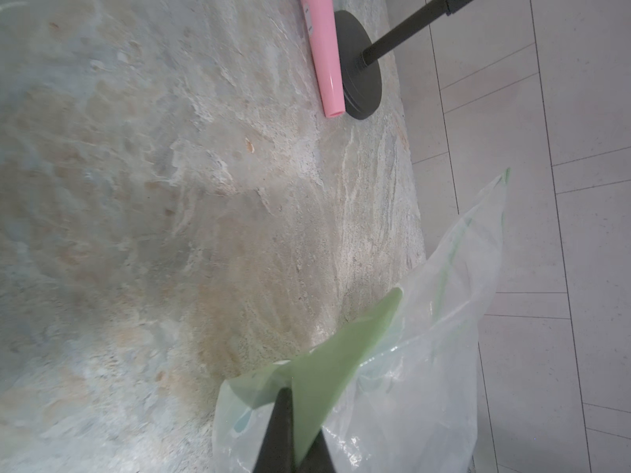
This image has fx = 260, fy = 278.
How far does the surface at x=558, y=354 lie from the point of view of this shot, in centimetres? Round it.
43 centimetres.
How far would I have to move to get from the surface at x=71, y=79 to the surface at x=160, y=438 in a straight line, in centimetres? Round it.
roughly 19 centimetres
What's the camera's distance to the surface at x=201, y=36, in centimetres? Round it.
19 centimetres or so.
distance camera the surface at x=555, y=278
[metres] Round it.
That's 0.42 metres.
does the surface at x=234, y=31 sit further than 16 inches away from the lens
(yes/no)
No
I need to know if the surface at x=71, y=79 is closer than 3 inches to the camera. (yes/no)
No
